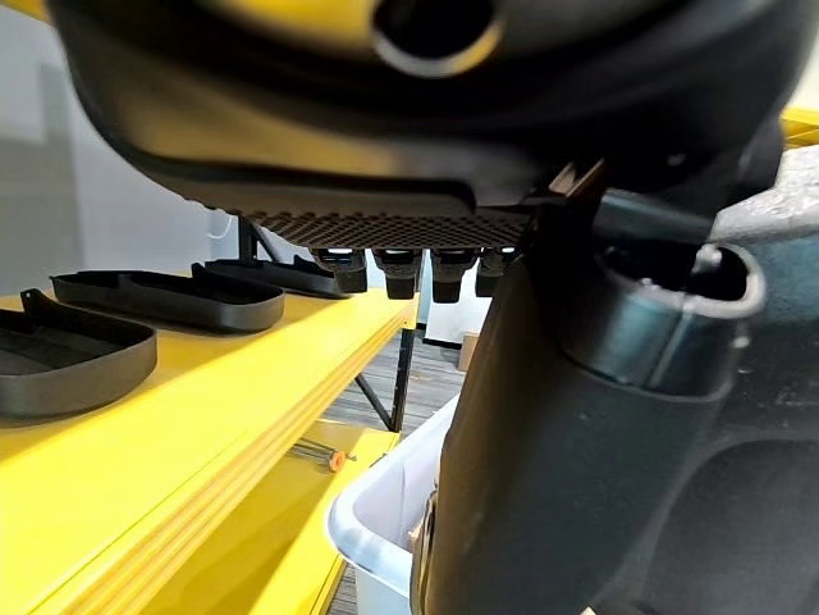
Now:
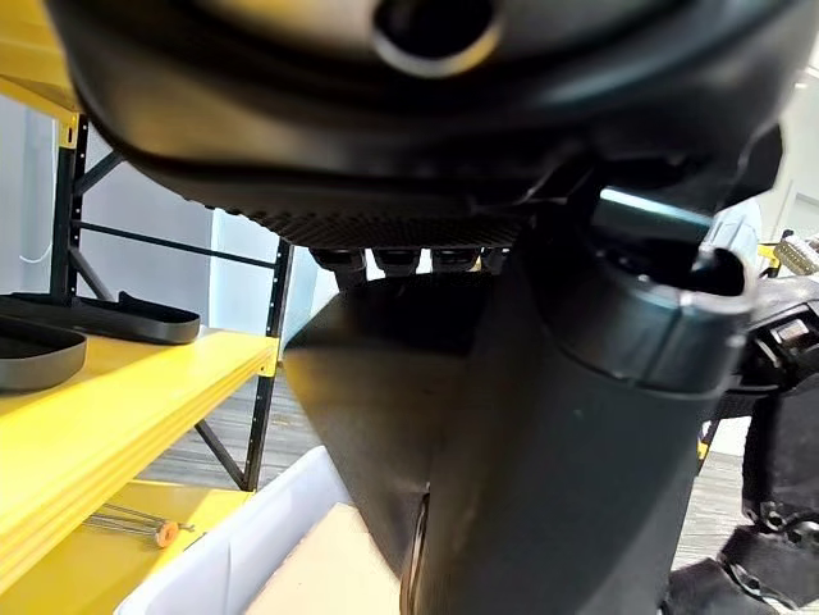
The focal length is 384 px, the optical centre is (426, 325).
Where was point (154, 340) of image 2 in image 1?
[324, 294]
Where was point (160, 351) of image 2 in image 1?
[330, 304]
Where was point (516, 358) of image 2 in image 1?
on the gripper
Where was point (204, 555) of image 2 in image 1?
[386, 472]
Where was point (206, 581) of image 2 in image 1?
[388, 493]
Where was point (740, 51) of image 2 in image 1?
on the gripper
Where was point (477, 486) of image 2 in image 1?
on the gripper
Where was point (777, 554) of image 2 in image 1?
out of view
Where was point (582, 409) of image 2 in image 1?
on the gripper
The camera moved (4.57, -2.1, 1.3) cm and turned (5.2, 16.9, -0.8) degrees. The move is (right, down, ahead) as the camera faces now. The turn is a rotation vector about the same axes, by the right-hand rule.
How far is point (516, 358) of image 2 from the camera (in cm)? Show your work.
Match in image 1: it moves with the camera, so can't triangulate
Depth ~ 6.2 cm
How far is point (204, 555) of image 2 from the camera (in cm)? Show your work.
Match in image 1: (386, 472)
Lens distortion: small
Without the rotation = (386, 472) rotated by (-5.2, -16.9, 0.8) degrees = (257, 526)
Shift in x = 257 - 204 = 53 px
Pixels from centre = 257 - 426 = -169 px
Depth = (focal length * move right - pixels from centre * move ahead) / shift = (384 * 4.57 - (-169) * 1.3) / 53 = (1754.88 - (-219.7)) / 53 = 1974.58 / 53 = 37.3 cm
